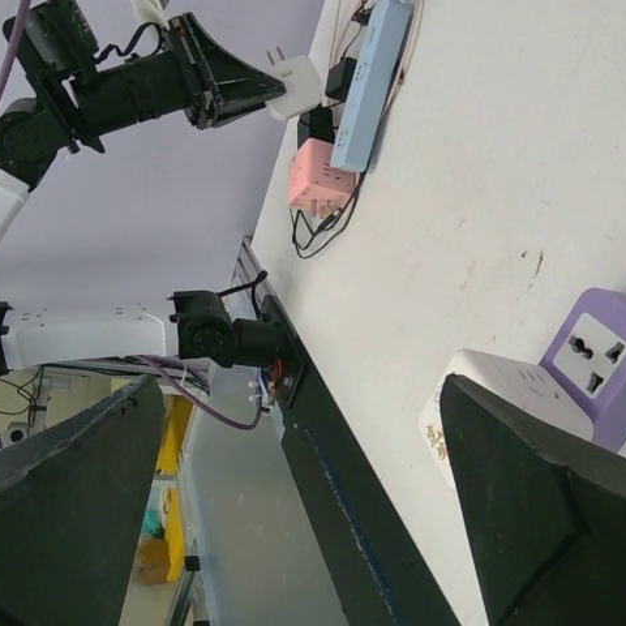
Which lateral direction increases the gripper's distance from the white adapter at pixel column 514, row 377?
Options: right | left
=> left
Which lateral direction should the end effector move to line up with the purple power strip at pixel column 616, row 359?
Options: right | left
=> right
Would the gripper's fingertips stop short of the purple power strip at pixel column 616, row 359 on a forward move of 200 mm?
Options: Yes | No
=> No
